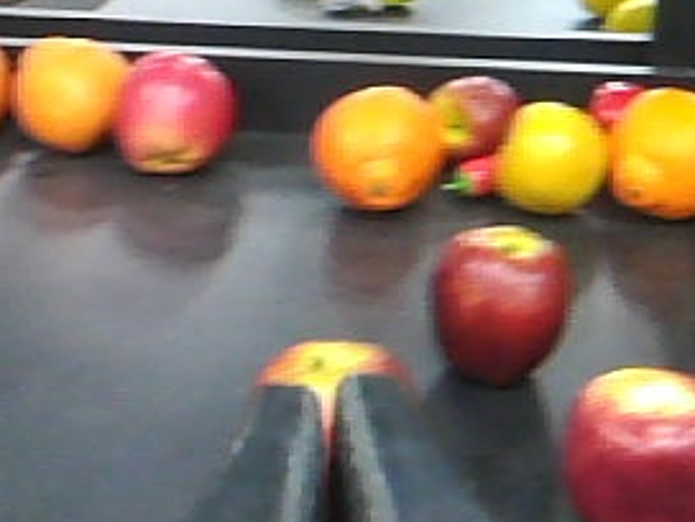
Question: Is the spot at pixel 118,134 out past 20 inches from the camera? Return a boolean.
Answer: True

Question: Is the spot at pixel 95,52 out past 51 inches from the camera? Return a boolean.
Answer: False

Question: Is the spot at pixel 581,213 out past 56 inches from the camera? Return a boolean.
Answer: False

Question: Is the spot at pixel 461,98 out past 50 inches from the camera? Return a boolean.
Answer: False

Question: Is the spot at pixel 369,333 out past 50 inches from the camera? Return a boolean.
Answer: False

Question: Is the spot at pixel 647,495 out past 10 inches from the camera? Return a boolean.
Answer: True

